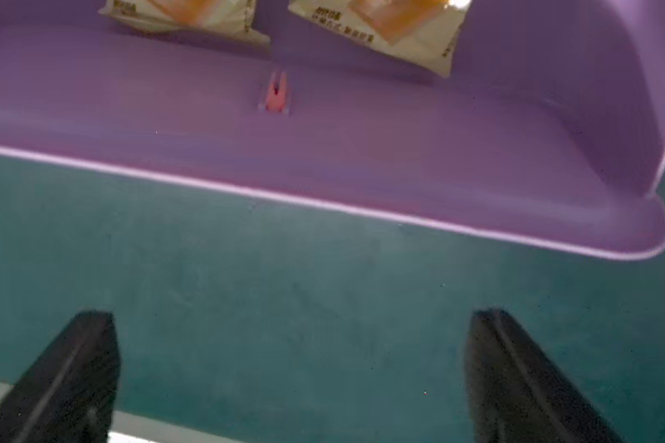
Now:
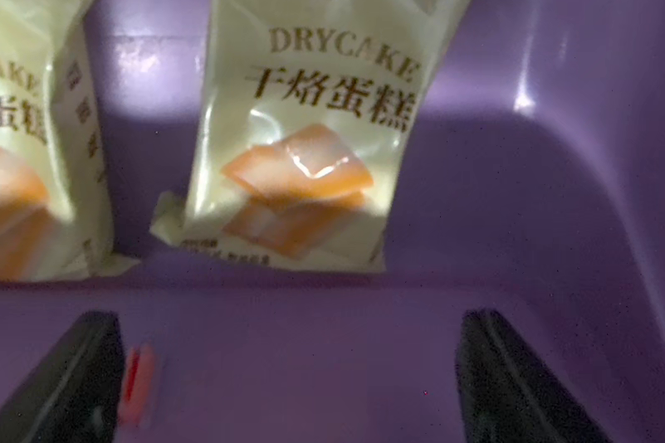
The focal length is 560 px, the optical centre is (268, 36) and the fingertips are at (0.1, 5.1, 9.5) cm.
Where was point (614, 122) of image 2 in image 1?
out of view
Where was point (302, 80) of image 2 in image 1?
out of view
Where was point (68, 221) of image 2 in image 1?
out of view
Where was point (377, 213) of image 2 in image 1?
[458, 8]
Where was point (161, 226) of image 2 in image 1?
[296, 5]
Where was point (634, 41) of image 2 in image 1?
out of view
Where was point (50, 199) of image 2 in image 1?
out of view
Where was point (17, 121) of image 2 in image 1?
out of view
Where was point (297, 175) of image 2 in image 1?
out of view
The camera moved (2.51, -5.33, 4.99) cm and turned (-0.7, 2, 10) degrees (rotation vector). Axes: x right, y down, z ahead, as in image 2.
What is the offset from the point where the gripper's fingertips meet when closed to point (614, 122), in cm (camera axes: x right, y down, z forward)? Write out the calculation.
In image 1: out of view, so can't triangulate
Estimated depth ~ 11.8 cm
Right of the camera = (x - centre x) * depth / focal length = (614 - 268) * 11.8 / 560 = 7.3 cm
Down from the camera = (y - centre y) * depth / focal length = (122 - 36) * 11.8 / 560 = 1.8 cm
Offset = (right, down, depth) - fingertips = (7.3, 1.8, 11.8) - (0.1, 5.1, 9.5) = (7.2, -3.3, 2.3) cm
Between the fingers? no
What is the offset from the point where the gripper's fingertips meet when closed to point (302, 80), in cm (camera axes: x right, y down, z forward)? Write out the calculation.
In image 1: out of view, so can't triangulate
Estimated depth ~ 10.1 cm
Right of the camera = (x - centre x) * depth / focal length = (302 - 268) * 10.1 / 560 = 0.6 cm
Down from the camera = (y - centre y) * depth / focal length = (80 - 36) * 10.1 / 560 = 0.8 cm
Offset = (right, down, depth) - fingertips = (0.6, 0.8, 10.1) - (0.1, 5.1, 9.5) = (0.5, -4.3, 0.6) cm
Between the fingers? no
